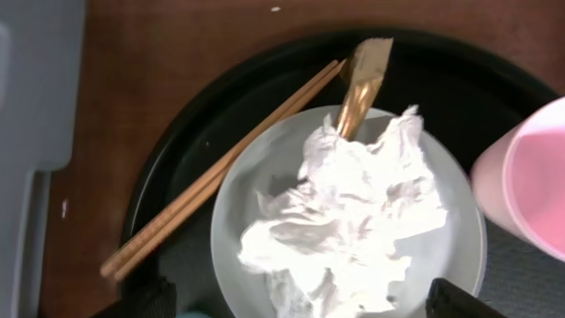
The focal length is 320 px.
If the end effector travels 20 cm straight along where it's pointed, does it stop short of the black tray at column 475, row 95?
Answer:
no
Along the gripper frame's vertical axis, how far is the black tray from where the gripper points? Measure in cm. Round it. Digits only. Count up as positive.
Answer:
3
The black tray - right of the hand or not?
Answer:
yes
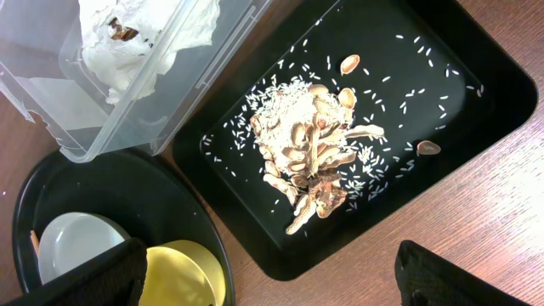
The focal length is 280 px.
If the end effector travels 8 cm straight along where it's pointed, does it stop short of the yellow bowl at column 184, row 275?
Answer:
yes
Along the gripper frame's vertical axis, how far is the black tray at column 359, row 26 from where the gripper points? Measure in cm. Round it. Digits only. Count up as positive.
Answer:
7
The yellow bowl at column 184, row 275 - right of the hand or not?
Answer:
no
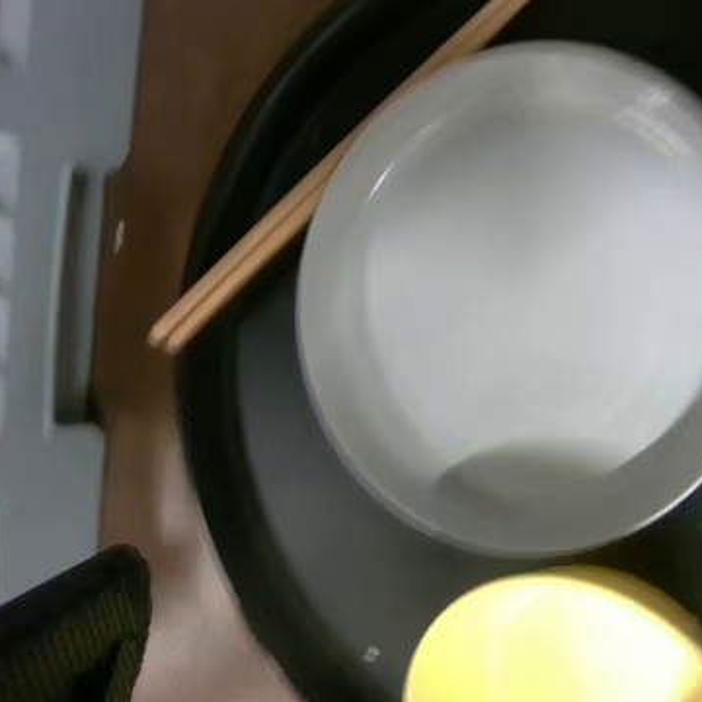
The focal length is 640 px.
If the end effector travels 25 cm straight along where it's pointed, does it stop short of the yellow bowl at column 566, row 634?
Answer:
no
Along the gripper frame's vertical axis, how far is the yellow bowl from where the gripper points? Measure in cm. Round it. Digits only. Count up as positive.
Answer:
-13
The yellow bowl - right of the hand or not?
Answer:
yes
